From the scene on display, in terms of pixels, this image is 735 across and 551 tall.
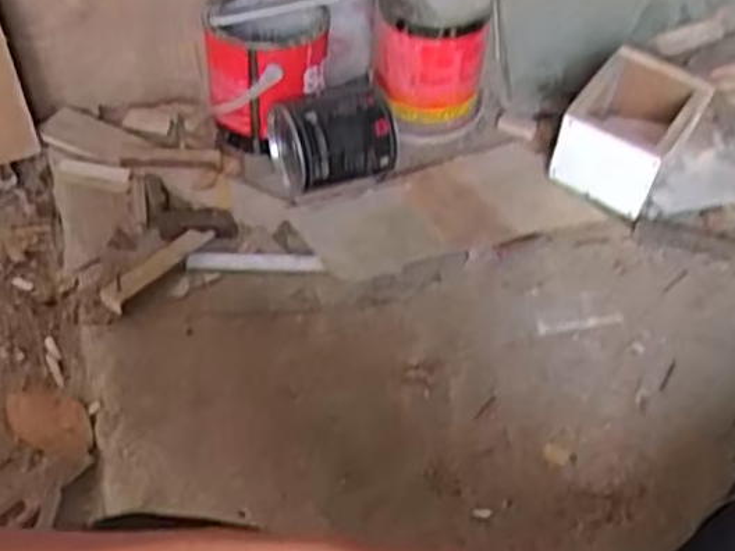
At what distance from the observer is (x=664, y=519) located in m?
0.79

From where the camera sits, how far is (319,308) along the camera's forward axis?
952 mm

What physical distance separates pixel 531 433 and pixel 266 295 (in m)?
0.31

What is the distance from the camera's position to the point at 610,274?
101.3 centimetres

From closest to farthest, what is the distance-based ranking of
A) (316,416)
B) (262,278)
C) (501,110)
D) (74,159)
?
(316,416), (262,278), (74,159), (501,110)

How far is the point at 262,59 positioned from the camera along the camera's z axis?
1.04 metres

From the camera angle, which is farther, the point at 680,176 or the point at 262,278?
the point at 680,176

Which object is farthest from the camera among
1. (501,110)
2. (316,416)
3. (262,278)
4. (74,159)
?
(501,110)

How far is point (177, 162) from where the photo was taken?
108.2 centimetres

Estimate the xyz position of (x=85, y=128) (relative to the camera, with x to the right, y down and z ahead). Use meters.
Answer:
(-0.354, -0.184, 1.124)

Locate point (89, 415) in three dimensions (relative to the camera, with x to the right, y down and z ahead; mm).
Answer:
(-266, 134, 860)

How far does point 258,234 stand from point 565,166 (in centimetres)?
38.3

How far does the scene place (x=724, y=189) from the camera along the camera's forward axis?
1.12m

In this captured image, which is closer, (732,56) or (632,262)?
(632,262)

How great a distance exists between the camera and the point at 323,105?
1.04 m

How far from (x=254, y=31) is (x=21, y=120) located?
301 millimetres

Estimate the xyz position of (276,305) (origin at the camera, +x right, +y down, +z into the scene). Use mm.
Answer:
(-96, 32, 945)

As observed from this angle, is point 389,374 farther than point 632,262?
No

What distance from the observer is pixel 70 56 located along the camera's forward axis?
112.7 centimetres

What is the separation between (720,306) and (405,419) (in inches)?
16.20

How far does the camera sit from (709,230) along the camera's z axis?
107.6cm

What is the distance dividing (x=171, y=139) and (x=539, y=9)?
538mm

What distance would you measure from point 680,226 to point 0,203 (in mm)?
817
